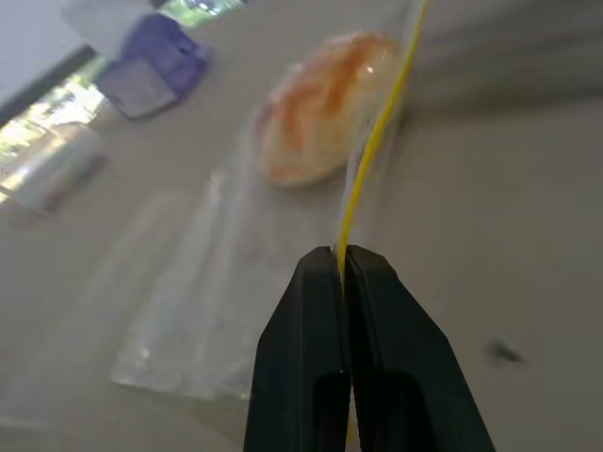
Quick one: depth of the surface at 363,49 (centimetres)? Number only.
17.5
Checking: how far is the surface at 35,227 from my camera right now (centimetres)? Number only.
34.4
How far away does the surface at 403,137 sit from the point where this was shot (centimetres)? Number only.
18.2
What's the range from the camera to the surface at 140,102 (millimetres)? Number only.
410
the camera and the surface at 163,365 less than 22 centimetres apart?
Yes
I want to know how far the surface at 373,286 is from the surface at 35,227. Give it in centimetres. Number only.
37.8
